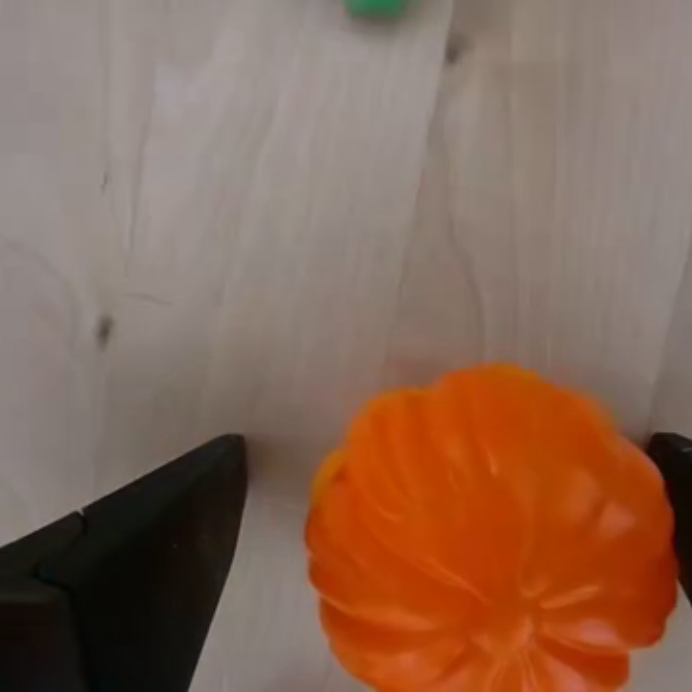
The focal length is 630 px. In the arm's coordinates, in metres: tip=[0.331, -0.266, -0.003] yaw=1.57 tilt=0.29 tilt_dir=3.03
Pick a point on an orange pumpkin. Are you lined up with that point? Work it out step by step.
Orange pumpkin: at (493, 556)
Spot straight below the gripper: (430, 461)
Gap right in the picture ~ 0.004 m
Gap up in the picture ~ -0.005 m
Picture right, in the arm's axes = (cos(yaw), sin(yaw)) = (cos(1.57), sin(1.57)) = (0.001, 1.000)
Picture up, in the arm's axes = (-sin(yaw), cos(yaw)) = (-1.000, 0.001)
Move = gap right * picture right + gap up * picture up = 0.004 * (0.001, 1.000) + (-0.005) * (-1.000, 0.001) = (0.005, 0.004) m
Goal = tip + move = (0.331, -0.266) + (0.005, 0.004) = (0.336, -0.262) m
Distance to move = sqrt(0.005**2 + 0.004**2) = 0.006 m
Lined up (within 0.02 m)? 0.006 < 0.02, so yes
